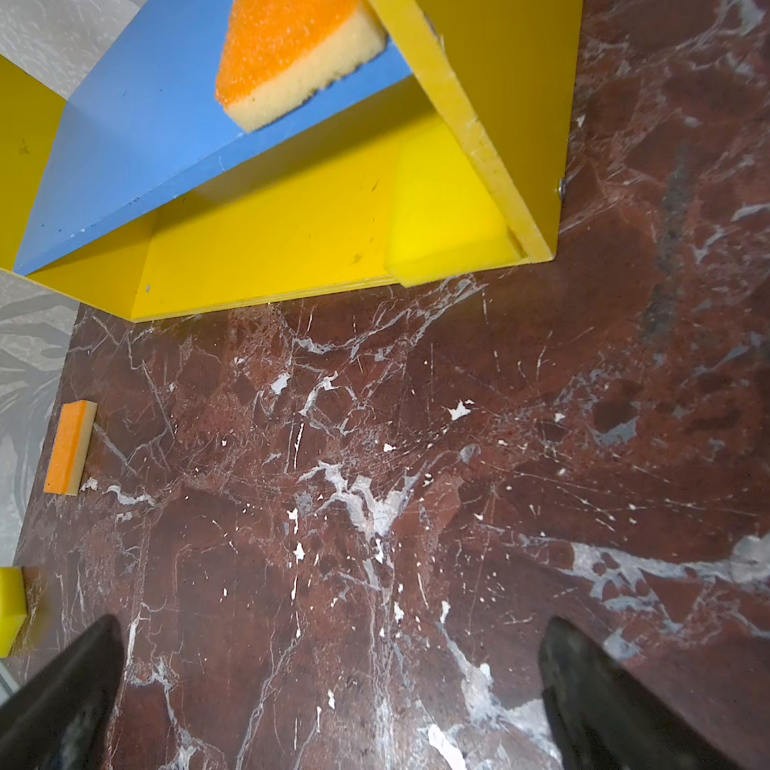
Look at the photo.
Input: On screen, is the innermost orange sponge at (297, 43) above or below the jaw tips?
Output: In the shot, the innermost orange sponge at (297, 43) is above the jaw tips.
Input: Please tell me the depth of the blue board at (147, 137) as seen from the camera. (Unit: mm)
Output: Estimated at 275 millimeters.
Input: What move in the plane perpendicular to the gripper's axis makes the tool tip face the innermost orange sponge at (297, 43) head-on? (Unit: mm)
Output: Just 7 millimeters to the left and 118 millimeters up.
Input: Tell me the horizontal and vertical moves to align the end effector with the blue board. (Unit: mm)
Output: Go 110 millimeters to the left and 97 millimeters up.
